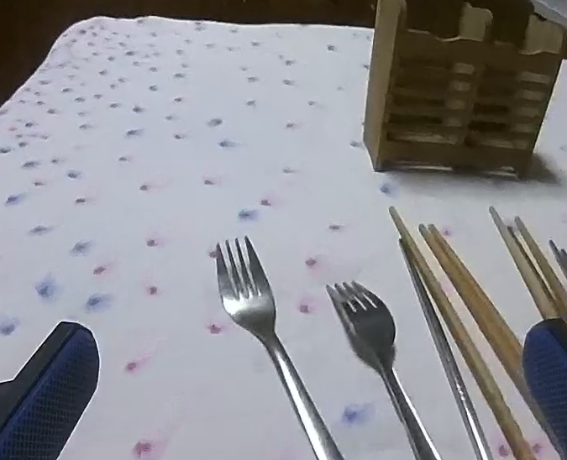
Is the spot at pixel (266,440) at a shallower depth than the tabletop near (102,138)?
Yes
Point to the shorter fork, then give the depth in centimetres.
(402,411), 23 cm
How far from the camera would you say the longer fork is? (Unit: centimetres) No need to be exact.
The longer fork sits about 24 cm away.
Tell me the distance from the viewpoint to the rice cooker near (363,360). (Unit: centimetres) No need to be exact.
This image doesn't seem to have a rice cooker in it.
Find the distance between the spot at pixel (515,429) and the camera. (Unit: centimetres) No need to be exact.
Roughly 22 cm from the viewpoint.
